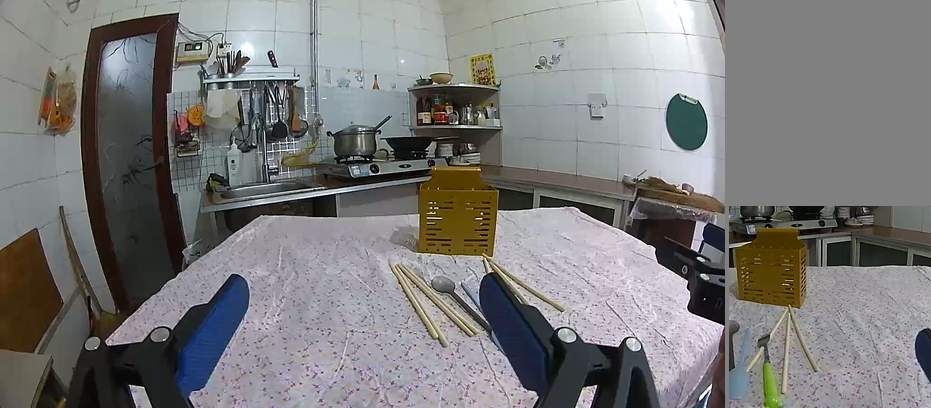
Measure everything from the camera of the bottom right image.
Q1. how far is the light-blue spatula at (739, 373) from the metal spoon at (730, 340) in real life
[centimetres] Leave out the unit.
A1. 9.5

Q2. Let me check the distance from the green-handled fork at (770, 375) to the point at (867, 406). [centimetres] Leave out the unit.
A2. 13.4

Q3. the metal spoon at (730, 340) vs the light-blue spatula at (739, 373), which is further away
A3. metal spoon

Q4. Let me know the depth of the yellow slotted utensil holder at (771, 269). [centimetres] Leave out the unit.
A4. 48.9

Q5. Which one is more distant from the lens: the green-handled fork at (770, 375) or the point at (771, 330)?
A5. point at (771, 330)

